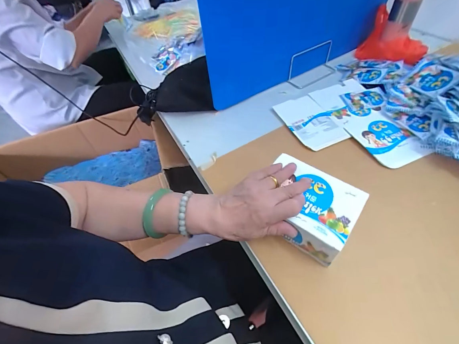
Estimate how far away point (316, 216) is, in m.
0.333
